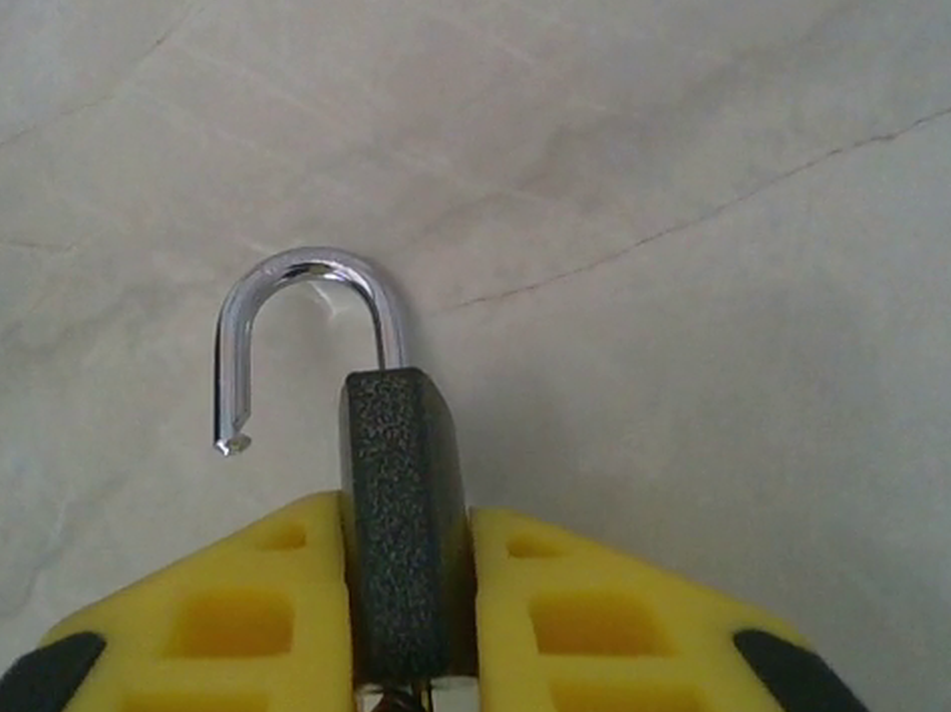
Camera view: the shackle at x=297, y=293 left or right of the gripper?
I'd say left.
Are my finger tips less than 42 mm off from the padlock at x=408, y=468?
yep
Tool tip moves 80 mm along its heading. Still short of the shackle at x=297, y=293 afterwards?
nope
